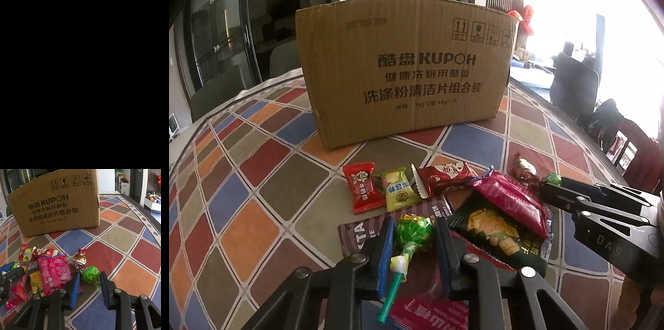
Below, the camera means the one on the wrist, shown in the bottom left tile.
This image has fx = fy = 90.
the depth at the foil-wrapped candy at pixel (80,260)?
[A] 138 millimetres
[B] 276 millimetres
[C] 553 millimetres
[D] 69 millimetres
[A]
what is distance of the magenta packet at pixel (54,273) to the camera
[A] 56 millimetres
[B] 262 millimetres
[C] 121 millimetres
[C]
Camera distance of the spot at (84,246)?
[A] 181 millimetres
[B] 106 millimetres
[A]
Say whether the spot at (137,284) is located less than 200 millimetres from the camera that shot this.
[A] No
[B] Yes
[B]
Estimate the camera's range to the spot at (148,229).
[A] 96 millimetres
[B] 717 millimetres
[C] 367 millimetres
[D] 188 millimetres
[D]
